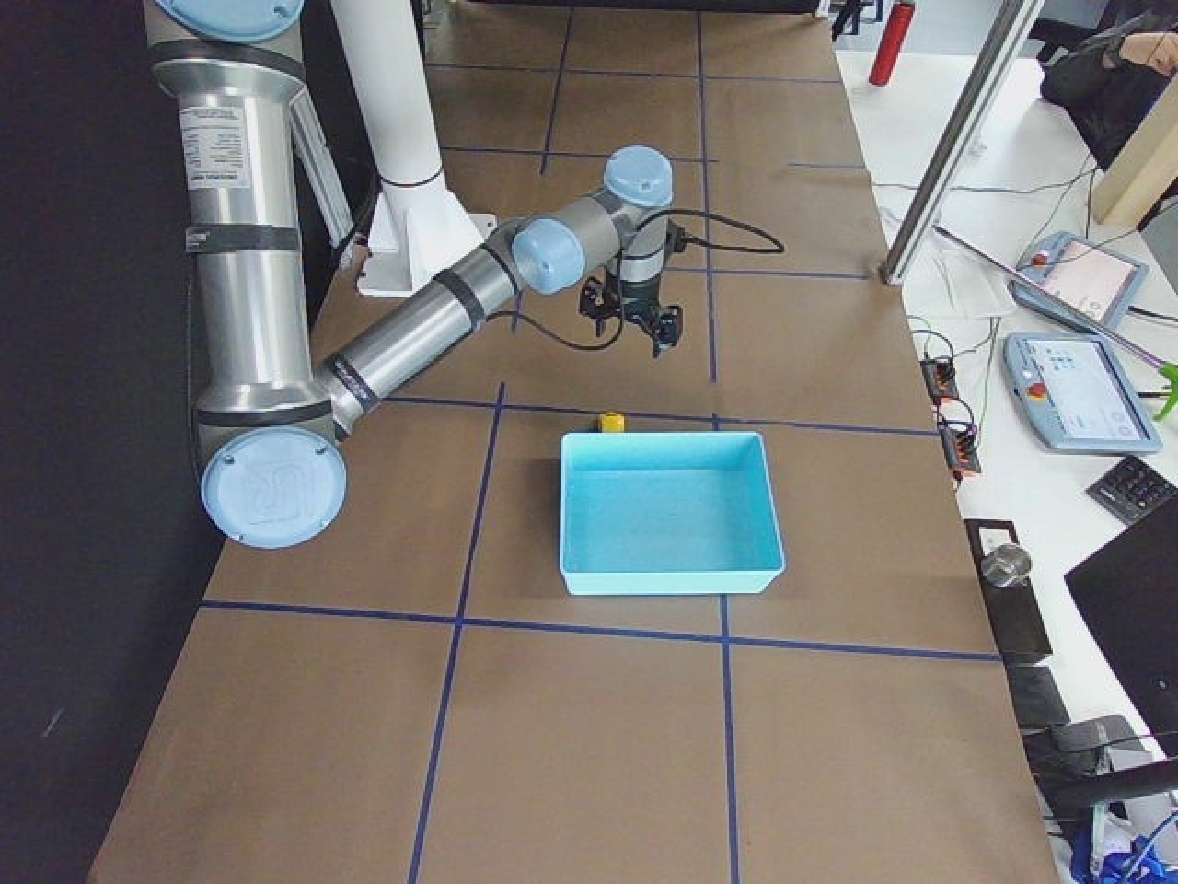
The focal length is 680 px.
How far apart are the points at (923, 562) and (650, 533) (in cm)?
43.3
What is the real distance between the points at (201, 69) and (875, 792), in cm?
107.6
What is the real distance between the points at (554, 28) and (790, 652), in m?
1.932
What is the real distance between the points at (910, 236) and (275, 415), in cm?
123.7
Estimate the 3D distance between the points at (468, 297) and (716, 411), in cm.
59.5
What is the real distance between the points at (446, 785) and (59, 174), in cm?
88.5
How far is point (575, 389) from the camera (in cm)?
126.8
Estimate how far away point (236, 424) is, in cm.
58.6
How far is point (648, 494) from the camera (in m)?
1.144
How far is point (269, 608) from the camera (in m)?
1.036
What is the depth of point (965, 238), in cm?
168.2
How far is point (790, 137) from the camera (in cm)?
177.2
